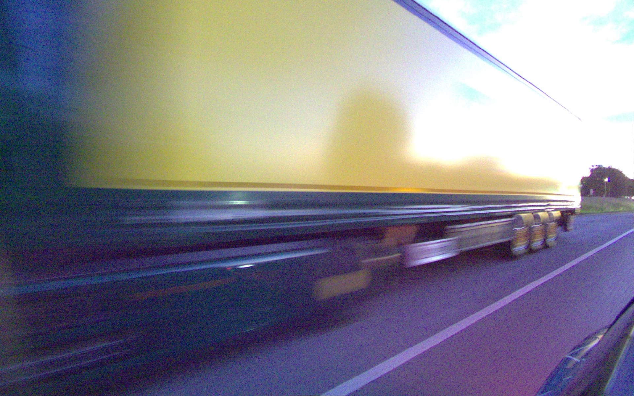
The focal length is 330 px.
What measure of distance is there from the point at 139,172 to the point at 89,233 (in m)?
0.48

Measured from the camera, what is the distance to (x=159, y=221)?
7.70 ft

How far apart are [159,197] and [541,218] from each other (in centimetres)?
934

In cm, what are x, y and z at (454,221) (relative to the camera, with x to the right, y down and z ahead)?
(270, 51, 625)

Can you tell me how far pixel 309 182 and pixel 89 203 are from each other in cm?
174

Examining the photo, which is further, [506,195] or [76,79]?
[506,195]

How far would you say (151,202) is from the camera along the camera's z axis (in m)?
2.30

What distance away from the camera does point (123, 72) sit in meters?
2.21

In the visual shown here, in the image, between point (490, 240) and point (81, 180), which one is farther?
point (490, 240)

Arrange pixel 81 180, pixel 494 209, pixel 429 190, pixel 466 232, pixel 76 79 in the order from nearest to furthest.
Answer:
pixel 76 79 → pixel 81 180 → pixel 429 190 → pixel 466 232 → pixel 494 209

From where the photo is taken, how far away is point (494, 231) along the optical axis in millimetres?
6507

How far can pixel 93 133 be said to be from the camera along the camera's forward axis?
210 centimetres

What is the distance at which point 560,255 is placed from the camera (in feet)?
26.6

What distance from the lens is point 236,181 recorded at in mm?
2631

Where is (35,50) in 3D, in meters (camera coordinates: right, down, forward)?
(-1.63, -0.82, 1.93)

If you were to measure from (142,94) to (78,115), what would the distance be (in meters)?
0.41

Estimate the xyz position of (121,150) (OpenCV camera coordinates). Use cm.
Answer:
(-130, -29, 223)

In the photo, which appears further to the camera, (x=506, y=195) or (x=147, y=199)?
(x=506, y=195)

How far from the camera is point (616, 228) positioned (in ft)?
48.3

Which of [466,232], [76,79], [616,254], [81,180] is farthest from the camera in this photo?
[616,254]

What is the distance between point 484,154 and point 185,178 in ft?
17.4

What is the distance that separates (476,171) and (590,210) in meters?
28.8

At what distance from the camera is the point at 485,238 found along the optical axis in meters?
6.18
